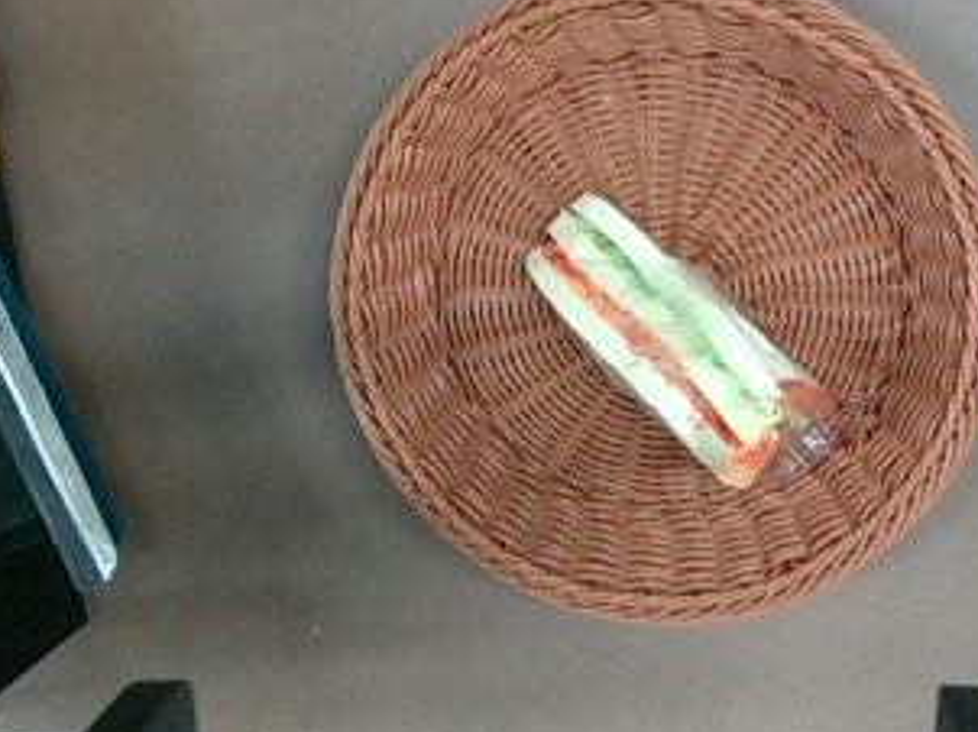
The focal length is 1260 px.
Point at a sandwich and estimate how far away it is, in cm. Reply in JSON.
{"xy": [678, 338], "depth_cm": 50.4}
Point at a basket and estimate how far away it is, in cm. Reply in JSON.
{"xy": [464, 153], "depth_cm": 57.3}
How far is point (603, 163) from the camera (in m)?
0.572
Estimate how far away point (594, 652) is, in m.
0.642
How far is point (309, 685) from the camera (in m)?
0.658
